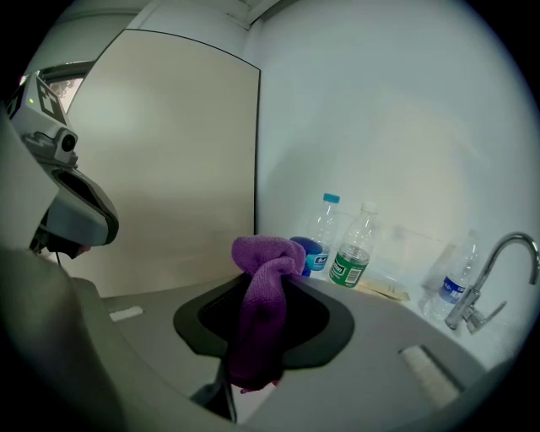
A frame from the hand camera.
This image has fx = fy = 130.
how far is the point at (x=337, y=167) from the point at (x=239, y=191) in real life
Report lengths in centimeters.

roughly 42.6 cm

Could you estimate how far the point at (x=337, y=167) is from the camera? Report lengths in centimeters.

roughly 36.9 cm

Does the camera see the point at (x=204, y=285) from a shorter distance than the point at (x=360, y=258)? Reply YES or NO.

YES

